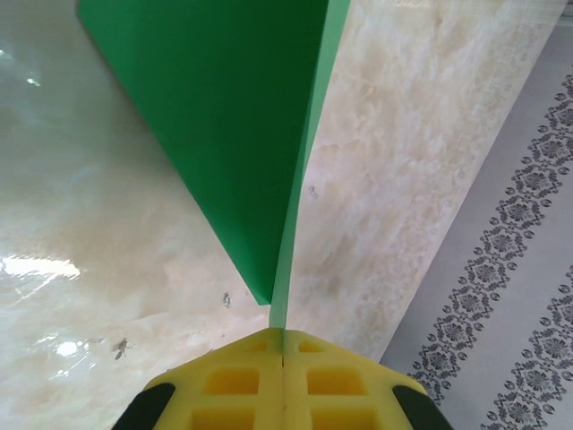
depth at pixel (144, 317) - 15 centimetres
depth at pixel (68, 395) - 14 centimetres
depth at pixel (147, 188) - 13 centimetres
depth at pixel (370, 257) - 34 centimetres
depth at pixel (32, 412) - 13 centimetres
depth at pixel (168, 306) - 16 centimetres
